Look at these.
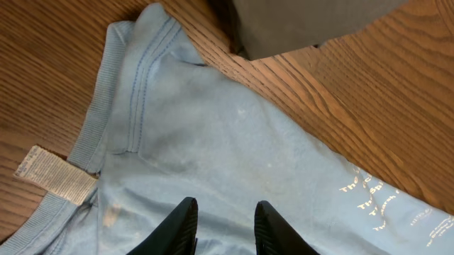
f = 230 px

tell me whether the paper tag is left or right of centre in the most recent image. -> left
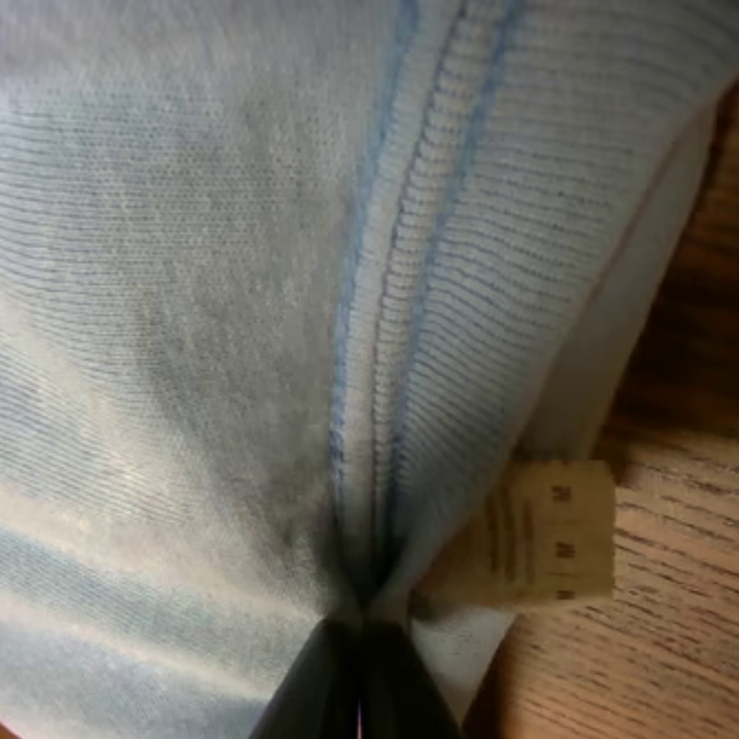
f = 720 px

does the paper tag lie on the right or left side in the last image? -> right
